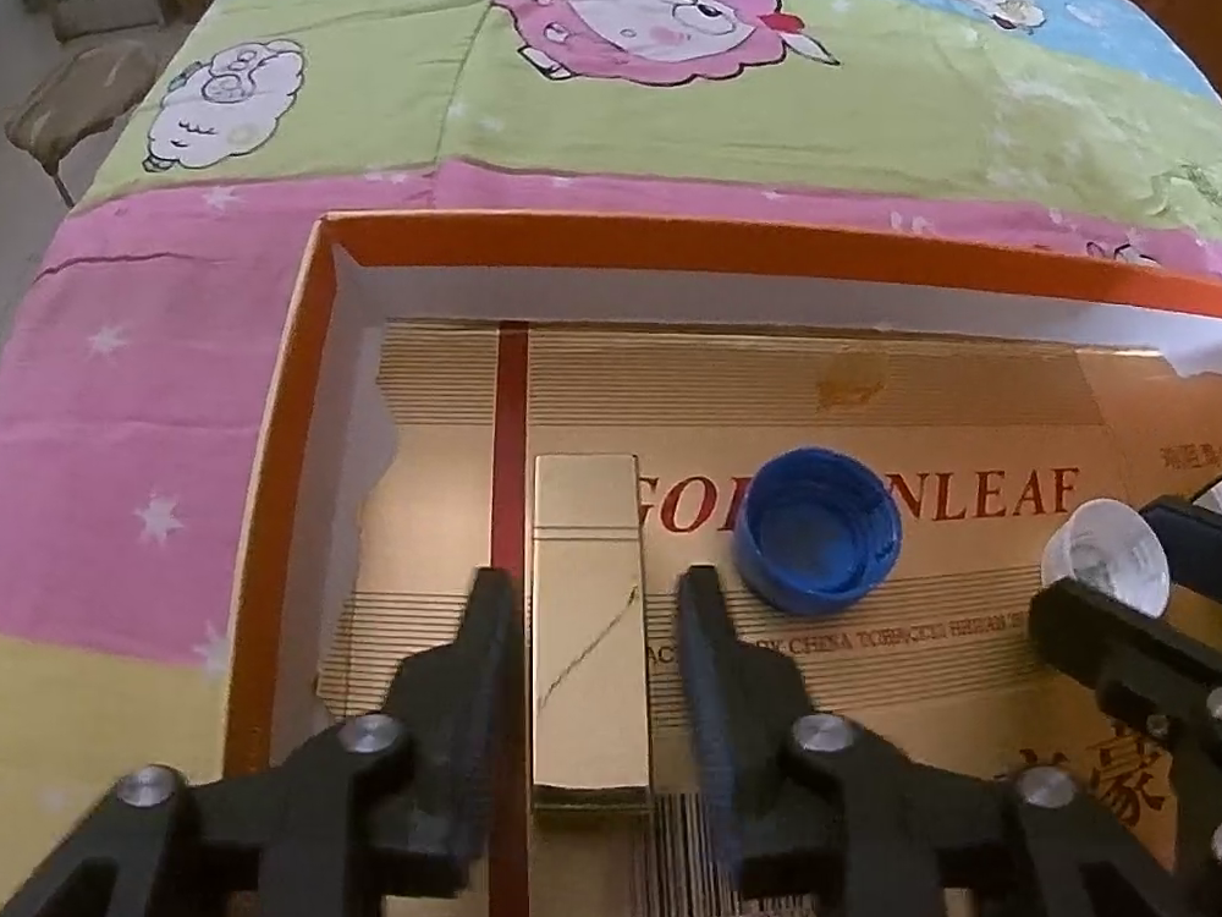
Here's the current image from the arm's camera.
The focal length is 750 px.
Operator: Which is at a greater distance from the camera, the gold rectangular block located at (589, 619) or the orange-rimmed box located at (804, 251)?
Robot: The orange-rimmed box.
Operator: The cartoon sheep cloth located at (610, 92) or the blue bottle cap located at (814, 530), which one's closer?
Robot: The blue bottle cap.
Operator: How much is the distance from the orange-rimmed box located at (804, 251) to the blue bottle cap located at (814, 530)? No need to be exact. Write numbers in words.
Robot: Two inches.
